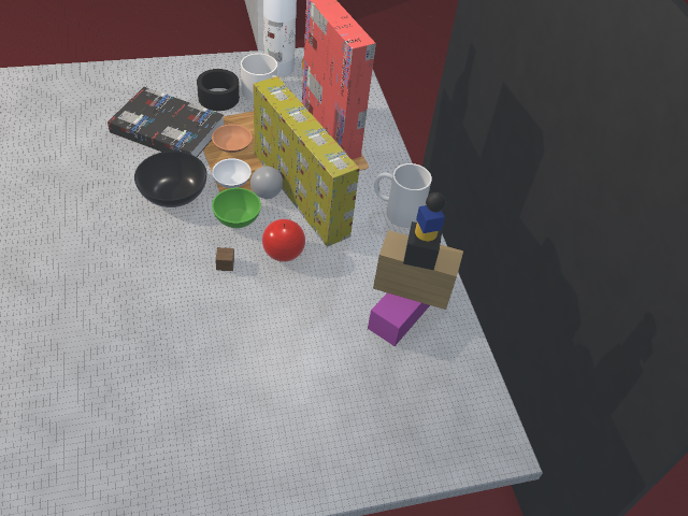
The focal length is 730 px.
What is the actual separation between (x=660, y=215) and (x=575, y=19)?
0.424m

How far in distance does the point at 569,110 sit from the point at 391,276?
50.8 cm

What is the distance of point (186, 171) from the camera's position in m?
1.529

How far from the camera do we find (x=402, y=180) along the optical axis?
4.912ft

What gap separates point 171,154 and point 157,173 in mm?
50

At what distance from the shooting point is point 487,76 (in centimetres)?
178.0

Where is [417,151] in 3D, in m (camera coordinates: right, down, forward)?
(0.281, -0.408, 2.786)

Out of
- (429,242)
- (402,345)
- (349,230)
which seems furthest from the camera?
(349,230)

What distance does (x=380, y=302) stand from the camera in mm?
1300

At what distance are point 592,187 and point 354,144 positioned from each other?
504 millimetres

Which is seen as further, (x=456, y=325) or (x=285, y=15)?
(x=285, y=15)

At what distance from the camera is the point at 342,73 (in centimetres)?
145.6

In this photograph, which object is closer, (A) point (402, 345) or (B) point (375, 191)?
(A) point (402, 345)

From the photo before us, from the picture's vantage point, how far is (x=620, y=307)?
1348mm

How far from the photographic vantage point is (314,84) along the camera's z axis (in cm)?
159.6

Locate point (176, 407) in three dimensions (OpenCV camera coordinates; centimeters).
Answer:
(-27.5, 24.7, 120.1)

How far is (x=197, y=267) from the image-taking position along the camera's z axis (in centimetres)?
139.3
